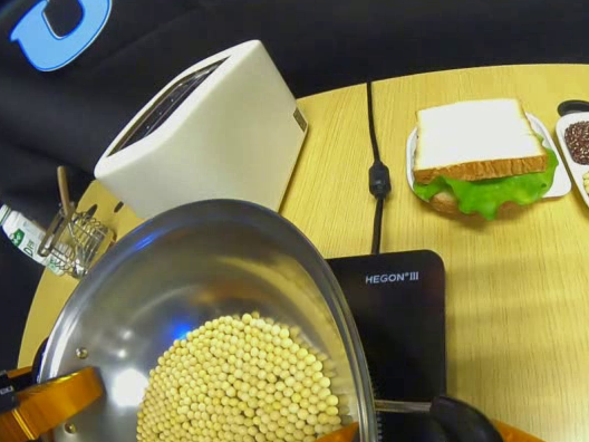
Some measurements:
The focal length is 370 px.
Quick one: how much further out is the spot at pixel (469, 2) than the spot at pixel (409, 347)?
approximately 275 millimetres

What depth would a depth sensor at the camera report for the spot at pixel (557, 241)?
approximately 206 millimetres

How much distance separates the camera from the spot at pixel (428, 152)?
approximately 265 millimetres

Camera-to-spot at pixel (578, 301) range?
approximately 170 millimetres

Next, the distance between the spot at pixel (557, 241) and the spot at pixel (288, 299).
approximately 192 millimetres

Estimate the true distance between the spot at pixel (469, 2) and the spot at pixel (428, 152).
approximately 426 millimetres

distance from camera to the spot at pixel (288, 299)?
approximately 198 millimetres

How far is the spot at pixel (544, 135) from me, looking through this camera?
approximately 261 millimetres

